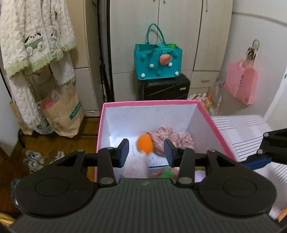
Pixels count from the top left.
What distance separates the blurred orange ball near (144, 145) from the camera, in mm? The camera is 269 mm from the blurred orange ball near (144, 145).
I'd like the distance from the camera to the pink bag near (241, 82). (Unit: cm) Estimated at 83.3 cm.
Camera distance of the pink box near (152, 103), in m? The camera is 0.270 m from the pink box near (152, 103).
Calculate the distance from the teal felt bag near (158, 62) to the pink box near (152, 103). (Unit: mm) Just about 590 mm.
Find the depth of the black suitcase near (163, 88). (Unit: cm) 86.2 cm from the camera.
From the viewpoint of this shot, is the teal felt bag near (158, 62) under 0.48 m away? No
